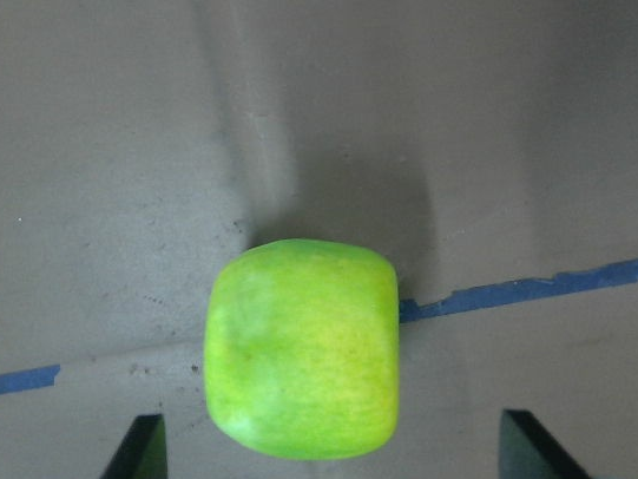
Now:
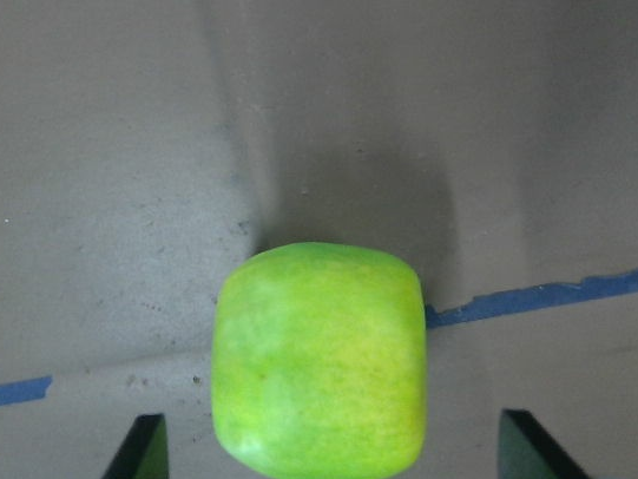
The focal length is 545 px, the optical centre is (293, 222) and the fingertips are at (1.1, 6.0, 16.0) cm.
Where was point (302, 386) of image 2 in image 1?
[284, 366]
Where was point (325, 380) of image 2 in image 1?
[304, 360]
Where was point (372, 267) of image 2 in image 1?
[349, 260]
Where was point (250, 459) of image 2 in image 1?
[239, 433]
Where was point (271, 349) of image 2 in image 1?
[257, 333]
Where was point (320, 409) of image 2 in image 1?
[300, 387]
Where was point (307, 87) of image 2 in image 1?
[297, 97]
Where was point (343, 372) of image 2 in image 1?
[321, 353]
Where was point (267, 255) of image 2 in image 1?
[256, 250]
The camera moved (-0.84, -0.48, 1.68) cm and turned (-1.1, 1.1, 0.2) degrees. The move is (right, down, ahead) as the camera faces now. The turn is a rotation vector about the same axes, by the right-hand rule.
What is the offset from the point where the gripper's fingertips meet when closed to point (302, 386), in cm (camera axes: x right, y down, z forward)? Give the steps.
Same point in image 1: (284, 366)
Lens distortion: small
With the camera's turn undone = (284, 366) rotated by (1.1, -1.1, -0.2) degrees = (274, 355)
Parallax in y = 355 - 386 = -31 px
Pixels from centre = 355 - 222 = 133 px
Depth = (focal length * move down - pixels from centre * move ahead) / parallax = (545 * (-0.48) - 133 * 1.68) / (-31) = (-261.6 - 223.44) / (-31) = -485.04 / (-31) = 15.6 cm
Right of the camera = (x - centre x) * depth / focal length = (302 - 293) * 15.6 / 545 = 0.3 cm
Down from the camera = (y - centre y) * depth / focal length = (386 - 222) * 15.6 / 545 = 4.7 cm
Offset = (right, down, depth) - fingertips = (0.3, 4.7, 15.6) - (1.1, 6.0, 16.0) = (-0.8, -1.3, -0.4) cm
Between the fingers? maybe
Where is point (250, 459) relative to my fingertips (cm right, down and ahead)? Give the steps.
Same point in image 1: (239, 433)
Lens distortion: small
With the camera's turn undone = (239, 433) rotated by (1.1, -1.1, -0.2) degrees = (230, 422)
Parallax in y = 422 - 459 = -37 px
Pixels from centre = 422 - 222 = 200 px
Depth = (focal length * move down - pixels from centre * move ahead) / parallax = (545 * (-0.48) - 200 * 1.68) / (-37) = (-261.6 - 336) / (-37) = -597.6 / (-37) = 16.2 cm
Right of the camera = (x - centre x) * depth / focal length = (250 - 293) * 16.2 / 545 = -1.3 cm
Down from the camera = (y - centre y) * depth / focal length = (459 - 222) * 16.2 / 545 = 7.0 cm
Offset = (right, down, depth) - fingertips = (-1.3, 7.0, 16.2) - (1.1, 6.0, 16.0) = (-2.4, 1.0, 0.2) cm
Between the fingers? maybe
